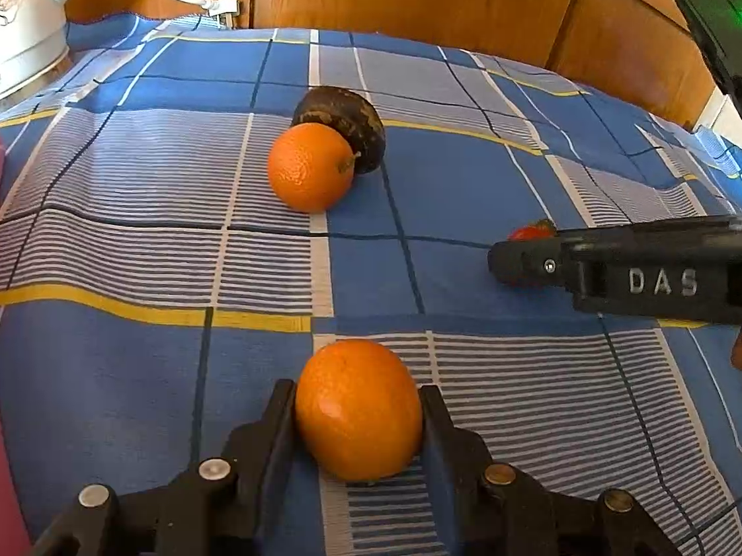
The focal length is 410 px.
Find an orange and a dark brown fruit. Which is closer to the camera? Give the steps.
Orange: pixel (356, 393), depth ≈ 10.1 cm
Dark brown fruit: pixel (342, 109), depth ≈ 17.2 cm
Comparison: 10.1 < 17.2
Closer: orange
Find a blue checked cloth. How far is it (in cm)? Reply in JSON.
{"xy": [158, 288], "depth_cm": 13.8}
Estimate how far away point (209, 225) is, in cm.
16.5
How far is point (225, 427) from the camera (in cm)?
11.1
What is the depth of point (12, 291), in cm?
11.9
